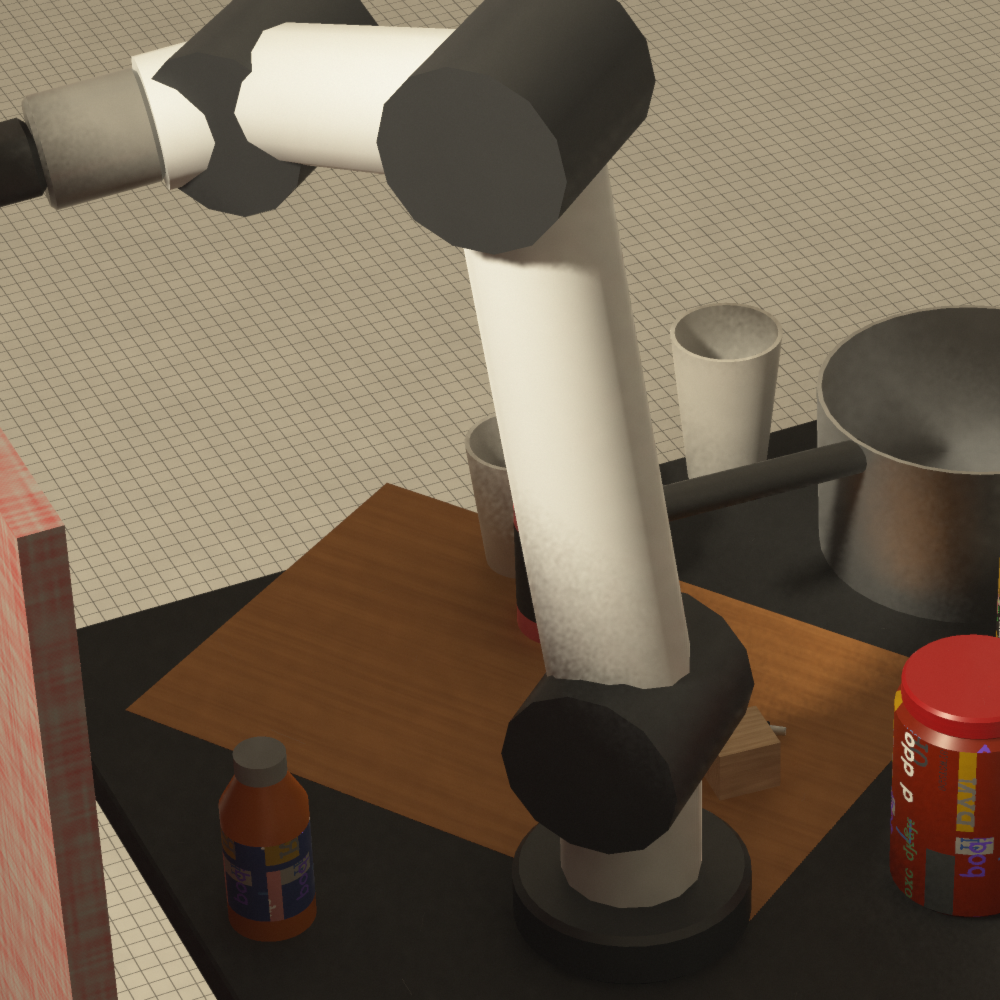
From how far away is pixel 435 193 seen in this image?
200.4cm

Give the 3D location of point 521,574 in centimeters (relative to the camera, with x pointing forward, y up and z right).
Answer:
(249.2, -4.7, 1.3)

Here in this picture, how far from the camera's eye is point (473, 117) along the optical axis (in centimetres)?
196.9

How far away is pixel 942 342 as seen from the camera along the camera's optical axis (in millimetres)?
2622

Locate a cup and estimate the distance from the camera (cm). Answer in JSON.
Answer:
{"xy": [725, 384], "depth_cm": 258.2}

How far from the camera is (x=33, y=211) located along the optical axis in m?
4.877

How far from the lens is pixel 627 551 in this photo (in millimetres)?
2118

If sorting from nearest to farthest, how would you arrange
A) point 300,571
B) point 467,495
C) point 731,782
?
point 731,782 → point 300,571 → point 467,495

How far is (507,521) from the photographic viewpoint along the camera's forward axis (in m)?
2.537

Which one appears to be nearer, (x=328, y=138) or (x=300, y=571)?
(x=328, y=138)

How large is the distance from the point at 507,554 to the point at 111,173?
424 millimetres

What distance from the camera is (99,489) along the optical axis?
4366mm

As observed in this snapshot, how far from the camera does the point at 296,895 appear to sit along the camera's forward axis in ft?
7.440

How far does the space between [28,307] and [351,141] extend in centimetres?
260.5

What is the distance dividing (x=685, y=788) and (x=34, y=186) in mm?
505

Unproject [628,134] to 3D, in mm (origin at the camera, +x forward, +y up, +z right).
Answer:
(2043, 187, 66)

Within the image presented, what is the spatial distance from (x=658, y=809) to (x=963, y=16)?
10.528 ft

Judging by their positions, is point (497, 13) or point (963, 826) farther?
point (963, 826)
